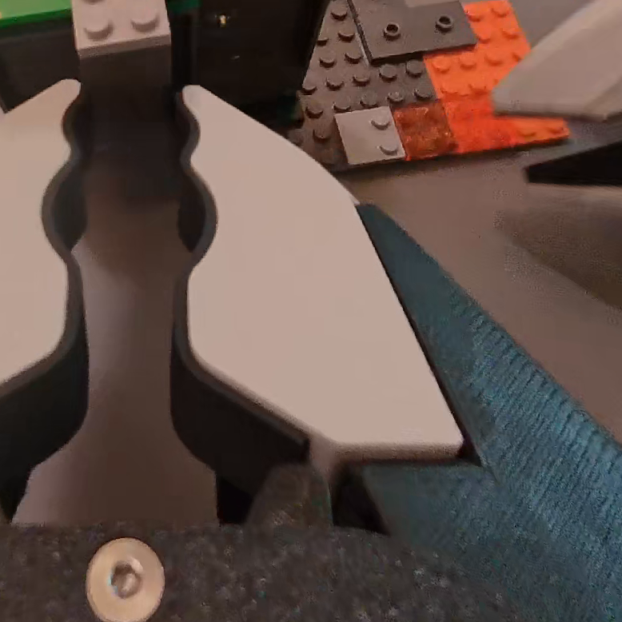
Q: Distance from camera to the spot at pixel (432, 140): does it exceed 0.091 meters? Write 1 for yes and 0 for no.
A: 1
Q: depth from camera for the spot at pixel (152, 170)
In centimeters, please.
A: roughly 18.0 centimeters
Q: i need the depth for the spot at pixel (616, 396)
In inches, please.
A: roughly 7.6 inches
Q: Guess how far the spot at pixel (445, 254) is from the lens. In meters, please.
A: roughly 0.191 meters
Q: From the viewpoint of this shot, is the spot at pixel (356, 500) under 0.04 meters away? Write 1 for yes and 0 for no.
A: 0
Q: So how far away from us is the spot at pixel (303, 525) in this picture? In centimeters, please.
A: roughly 6.4 centimeters
